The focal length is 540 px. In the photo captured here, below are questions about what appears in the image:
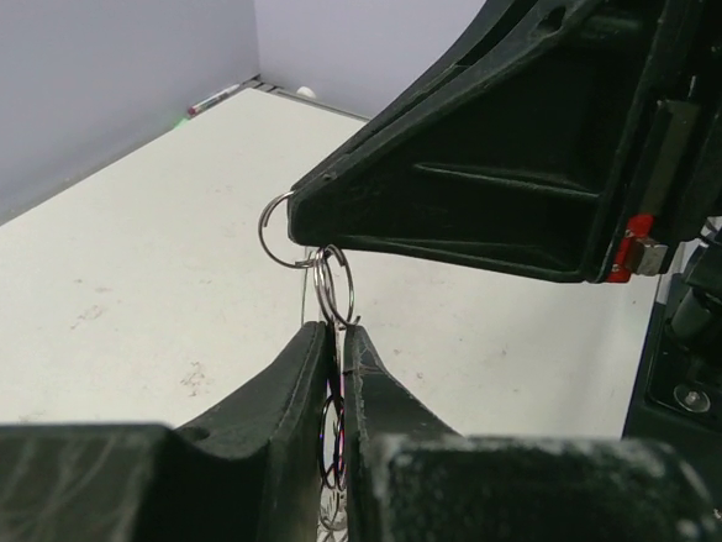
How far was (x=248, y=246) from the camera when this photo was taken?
24.64 inches

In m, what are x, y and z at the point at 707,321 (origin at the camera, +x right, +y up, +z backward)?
(0.315, -0.046, -0.483)

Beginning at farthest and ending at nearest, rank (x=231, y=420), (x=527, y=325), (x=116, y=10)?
(x=116, y=10) > (x=527, y=325) > (x=231, y=420)

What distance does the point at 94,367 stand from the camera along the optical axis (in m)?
0.49

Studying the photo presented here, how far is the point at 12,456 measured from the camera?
0.106ft

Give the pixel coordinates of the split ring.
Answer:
(319, 288)

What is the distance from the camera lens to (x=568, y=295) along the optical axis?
585 mm

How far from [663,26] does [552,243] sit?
0.06 meters

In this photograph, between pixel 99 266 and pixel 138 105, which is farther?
pixel 138 105

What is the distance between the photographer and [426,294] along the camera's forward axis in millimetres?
576

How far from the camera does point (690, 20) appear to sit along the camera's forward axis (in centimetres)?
11.6

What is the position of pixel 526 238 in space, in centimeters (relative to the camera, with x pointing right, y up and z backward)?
(4.6, 0.9, -14.8)

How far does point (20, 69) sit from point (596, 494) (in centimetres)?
77.4

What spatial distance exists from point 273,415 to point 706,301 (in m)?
0.51

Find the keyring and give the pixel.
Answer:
[263,225]

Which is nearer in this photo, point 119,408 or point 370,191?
point 370,191

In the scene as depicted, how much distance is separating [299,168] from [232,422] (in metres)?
0.70

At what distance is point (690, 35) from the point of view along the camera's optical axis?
0.12 meters

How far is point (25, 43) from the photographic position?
0.62 metres
